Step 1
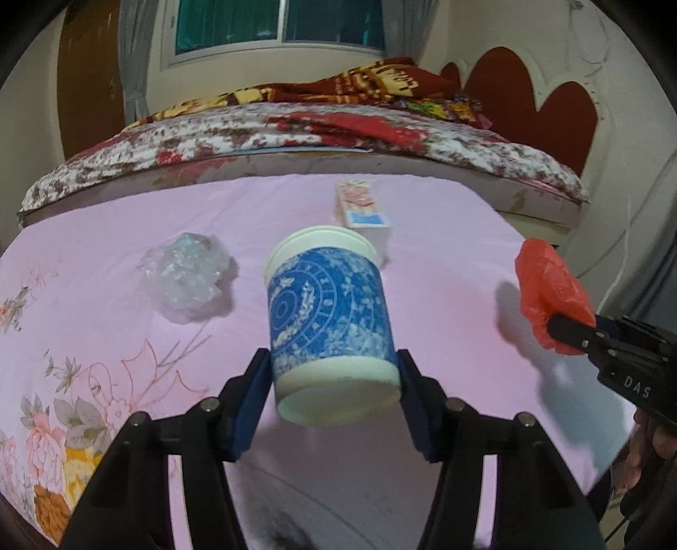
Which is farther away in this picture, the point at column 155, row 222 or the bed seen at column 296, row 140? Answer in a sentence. Measured from the camera, the farther of the point at column 155, row 222 and the bed seen at column 296, row 140 is the bed seen at column 296, row 140.
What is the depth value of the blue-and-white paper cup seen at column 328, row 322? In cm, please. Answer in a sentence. The blue-and-white paper cup seen at column 328, row 322 appears at a camera distance of 9.4 cm.
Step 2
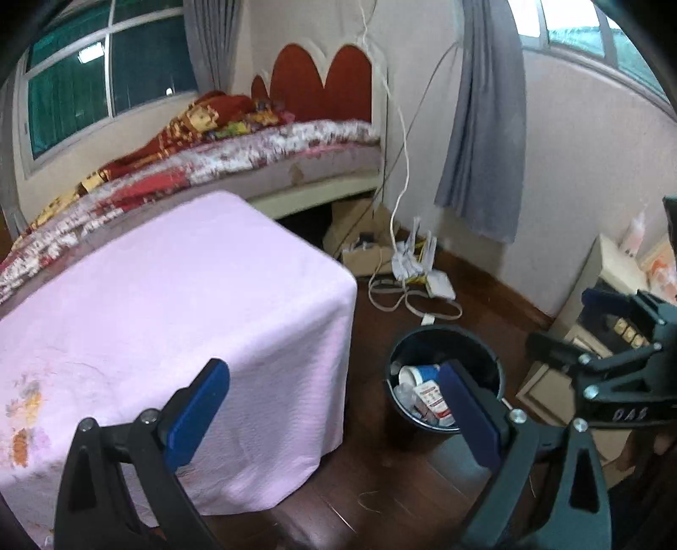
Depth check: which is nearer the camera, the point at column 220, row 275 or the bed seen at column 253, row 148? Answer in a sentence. In the comparison between the point at column 220, row 275 and the bed seen at column 253, row 148, the closer to the camera is the point at column 220, row 275.
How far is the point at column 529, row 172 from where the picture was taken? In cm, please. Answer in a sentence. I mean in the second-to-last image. Seen from the camera, the point at column 529, row 172 lies at a depth of 53.2 cm.
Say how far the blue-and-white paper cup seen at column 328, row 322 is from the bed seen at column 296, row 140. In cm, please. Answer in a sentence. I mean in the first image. distance from the blue-and-white paper cup seen at column 328, row 322 to the bed seen at column 296, row 140 is roughly 45.5 cm
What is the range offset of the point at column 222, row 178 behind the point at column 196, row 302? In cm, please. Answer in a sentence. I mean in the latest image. The range offset of the point at column 222, row 178 beyond the point at column 196, row 302 is 37.4 cm.
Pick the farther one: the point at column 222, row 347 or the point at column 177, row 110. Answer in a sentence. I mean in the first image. Looking at the point at column 222, row 347 and the point at column 177, row 110, the one further back is the point at column 177, row 110.
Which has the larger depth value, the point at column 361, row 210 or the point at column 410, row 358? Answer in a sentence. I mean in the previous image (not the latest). In terms of distance to the camera, between the point at column 361, row 210 and the point at column 410, row 358 the larger belongs to the point at column 361, row 210.
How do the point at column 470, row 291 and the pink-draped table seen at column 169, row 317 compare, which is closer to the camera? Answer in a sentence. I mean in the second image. Between the point at column 470, row 291 and the pink-draped table seen at column 169, row 317, the one that comes first in depth is the pink-draped table seen at column 169, row 317.
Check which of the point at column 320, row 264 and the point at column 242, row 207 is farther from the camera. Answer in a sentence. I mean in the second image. Of the pair the point at column 320, row 264 and the point at column 242, row 207, the one farther out is the point at column 242, row 207.
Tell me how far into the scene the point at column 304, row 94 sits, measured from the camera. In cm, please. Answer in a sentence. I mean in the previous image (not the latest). As far as I can tell, the point at column 304, row 94 is 107.0 cm from the camera.
